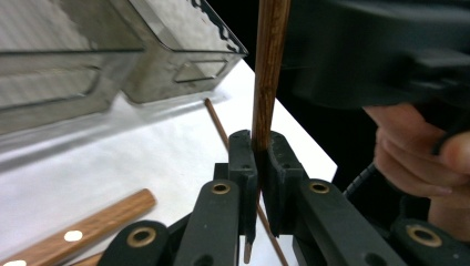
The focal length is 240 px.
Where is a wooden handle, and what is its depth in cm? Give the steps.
Pixel: (48, 253)
Edge pixels: (74, 225), (85, 246)
Size in pixels = √((85 − 74)² + (246 − 225)²) = 24 px
Physical size ≈ 1.4 cm
Depth = focal length × physical size ÷ size in pixels = 240 × 1.4 ÷ 24 = 14.0 cm
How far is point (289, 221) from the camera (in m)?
0.078
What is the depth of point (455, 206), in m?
0.148
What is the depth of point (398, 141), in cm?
12.7
